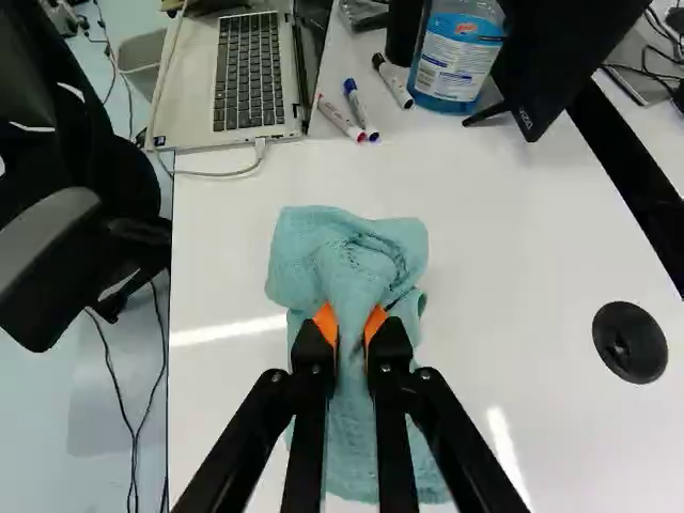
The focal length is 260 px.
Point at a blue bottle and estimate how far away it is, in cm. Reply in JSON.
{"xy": [455, 64], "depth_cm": 32.6}
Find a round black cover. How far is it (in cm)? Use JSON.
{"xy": [630, 341], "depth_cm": 27.8}
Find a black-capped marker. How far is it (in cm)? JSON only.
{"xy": [391, 79], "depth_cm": 39.7}
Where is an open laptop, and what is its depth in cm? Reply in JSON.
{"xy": [252, 79], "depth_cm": 39.2}
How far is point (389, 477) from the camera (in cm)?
8.4
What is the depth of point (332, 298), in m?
0.142
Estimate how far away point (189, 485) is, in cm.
8.1
